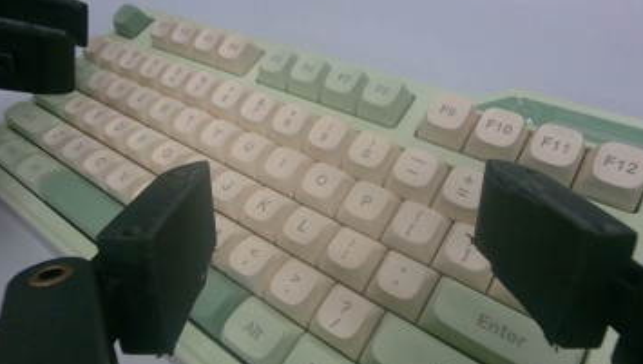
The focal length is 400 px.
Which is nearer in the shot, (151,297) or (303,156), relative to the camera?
(151,297)

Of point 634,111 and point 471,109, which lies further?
point 634,111

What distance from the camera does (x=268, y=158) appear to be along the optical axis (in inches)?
6.24

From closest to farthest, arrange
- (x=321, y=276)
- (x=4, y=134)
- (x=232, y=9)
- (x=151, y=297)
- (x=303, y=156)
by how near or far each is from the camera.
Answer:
(x=151, y=297) < (x=321, y=276) < (x=303, y=156) < (x=4, y=134) < (x=232, y=9)

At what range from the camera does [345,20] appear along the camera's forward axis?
0.866 feet

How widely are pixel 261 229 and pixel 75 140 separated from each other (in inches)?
4.47

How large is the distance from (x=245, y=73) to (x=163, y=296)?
0.505 feet

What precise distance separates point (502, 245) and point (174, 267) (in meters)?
0.069

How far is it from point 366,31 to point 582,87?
4.94 inches

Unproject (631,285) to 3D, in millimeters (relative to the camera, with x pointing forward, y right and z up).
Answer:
(66, 52, -17)

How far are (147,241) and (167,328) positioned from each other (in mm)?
17

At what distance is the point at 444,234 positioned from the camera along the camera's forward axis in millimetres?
128

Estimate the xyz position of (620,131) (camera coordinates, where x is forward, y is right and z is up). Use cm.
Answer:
(13.8, 10.4, 1.8)

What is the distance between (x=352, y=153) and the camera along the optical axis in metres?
0.149

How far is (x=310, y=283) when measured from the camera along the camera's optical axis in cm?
12.5

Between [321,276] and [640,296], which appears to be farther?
[321,276]

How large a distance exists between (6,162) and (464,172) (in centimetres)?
21.3

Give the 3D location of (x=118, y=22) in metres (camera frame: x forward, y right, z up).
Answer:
(0.239, -0.124, 0.097)

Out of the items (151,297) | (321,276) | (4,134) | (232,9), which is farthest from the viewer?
(232,9)

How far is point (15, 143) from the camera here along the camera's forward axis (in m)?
0.198

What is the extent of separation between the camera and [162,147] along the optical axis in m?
0.174

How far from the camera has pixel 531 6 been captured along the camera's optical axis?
23.9cm

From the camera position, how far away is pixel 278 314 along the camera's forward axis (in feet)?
0.410
